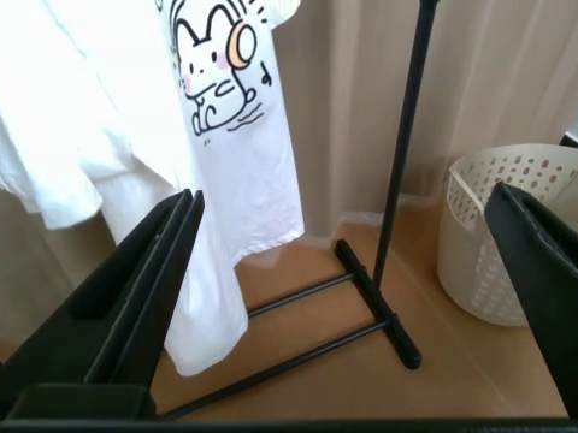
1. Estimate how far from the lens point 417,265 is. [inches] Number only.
44
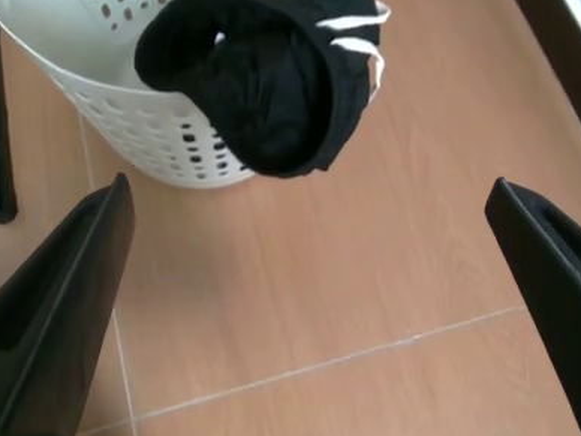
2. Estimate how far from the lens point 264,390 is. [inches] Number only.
27
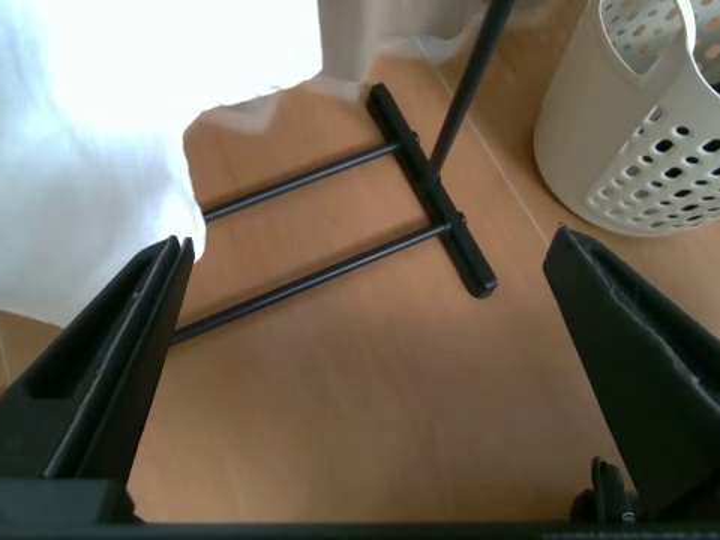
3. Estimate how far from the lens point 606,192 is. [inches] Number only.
28
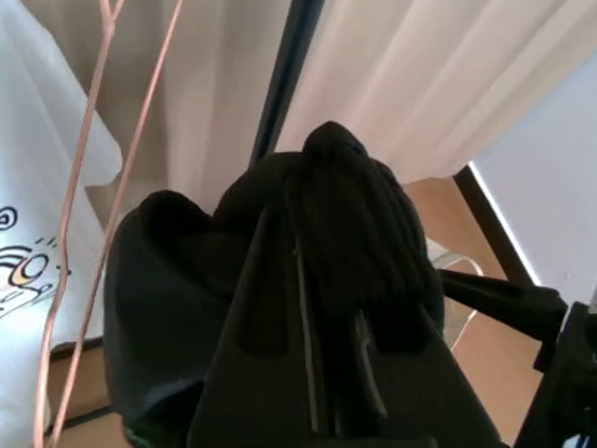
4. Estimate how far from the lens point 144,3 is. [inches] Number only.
22
